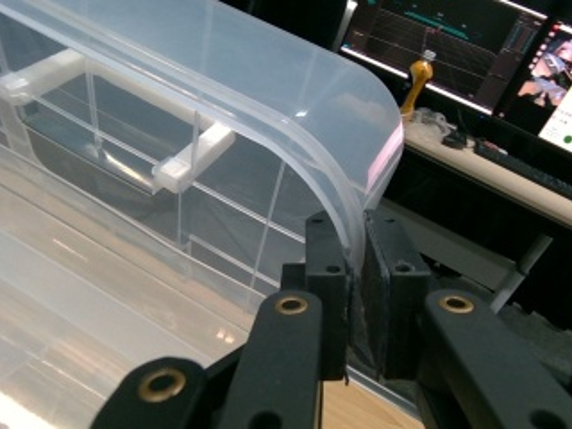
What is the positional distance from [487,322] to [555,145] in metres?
1.519

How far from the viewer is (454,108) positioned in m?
1.338

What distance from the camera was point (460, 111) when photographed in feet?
4.391

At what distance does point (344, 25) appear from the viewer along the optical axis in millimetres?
1344

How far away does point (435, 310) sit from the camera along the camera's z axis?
0.223 ft

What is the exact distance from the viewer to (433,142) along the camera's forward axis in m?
1.108

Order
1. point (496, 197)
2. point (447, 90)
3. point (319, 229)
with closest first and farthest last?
point (319, 229) → point (496, 197) → point (447, 90)

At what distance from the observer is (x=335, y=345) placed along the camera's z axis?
80 mm

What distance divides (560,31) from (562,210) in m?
0.588

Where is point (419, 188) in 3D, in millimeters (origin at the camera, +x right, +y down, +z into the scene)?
(614, -119, 1741)

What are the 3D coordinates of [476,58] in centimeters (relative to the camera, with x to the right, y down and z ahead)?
(63.7, -52.4, 124.5)

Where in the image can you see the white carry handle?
(143,90)

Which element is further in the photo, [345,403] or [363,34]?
[363,34]

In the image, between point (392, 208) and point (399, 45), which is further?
point (392, 208)

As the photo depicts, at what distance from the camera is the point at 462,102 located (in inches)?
51.46

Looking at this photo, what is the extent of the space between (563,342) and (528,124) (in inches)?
46.43

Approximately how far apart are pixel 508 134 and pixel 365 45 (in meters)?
0.608

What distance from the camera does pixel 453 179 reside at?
3.044 feet
